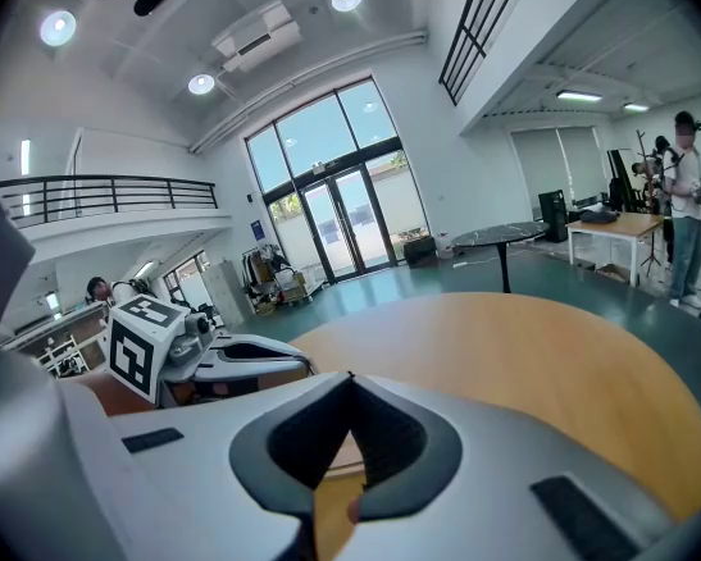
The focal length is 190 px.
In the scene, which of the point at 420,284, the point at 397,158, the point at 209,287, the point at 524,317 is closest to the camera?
the point at 524,317

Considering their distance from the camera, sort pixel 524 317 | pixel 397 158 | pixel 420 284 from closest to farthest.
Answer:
pixel 524 317 < pixel 420 284 < pixel 397 158

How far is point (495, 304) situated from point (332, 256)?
3.988 meters

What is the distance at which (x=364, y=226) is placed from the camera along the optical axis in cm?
394.4

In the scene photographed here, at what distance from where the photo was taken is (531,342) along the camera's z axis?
0.253m

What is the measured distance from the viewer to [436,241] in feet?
11.144

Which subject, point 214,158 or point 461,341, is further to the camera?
point 214,158

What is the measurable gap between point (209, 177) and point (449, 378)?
19.200 feet

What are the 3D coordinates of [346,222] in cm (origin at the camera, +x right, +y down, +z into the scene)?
(-8.4, -122.8, 397.9)

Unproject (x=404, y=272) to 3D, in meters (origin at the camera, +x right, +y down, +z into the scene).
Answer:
(0.994, -0.155, 3.499)

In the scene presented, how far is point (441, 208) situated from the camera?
3.343 metres

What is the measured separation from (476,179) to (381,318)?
12.816ft

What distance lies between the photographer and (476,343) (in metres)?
0.319

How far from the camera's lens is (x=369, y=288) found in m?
3.291

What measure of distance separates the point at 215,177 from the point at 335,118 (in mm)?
3144

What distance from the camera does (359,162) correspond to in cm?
354.9

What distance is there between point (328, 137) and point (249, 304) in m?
4.273

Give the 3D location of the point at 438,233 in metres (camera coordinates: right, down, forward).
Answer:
(1.704, -0.908, 3.490)

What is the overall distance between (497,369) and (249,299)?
16.954 ft

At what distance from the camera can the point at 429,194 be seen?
10.883 feet

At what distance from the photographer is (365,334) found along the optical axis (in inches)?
20.04

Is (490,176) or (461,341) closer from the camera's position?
(461,341)

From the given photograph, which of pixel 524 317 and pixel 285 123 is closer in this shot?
pixel 524 317
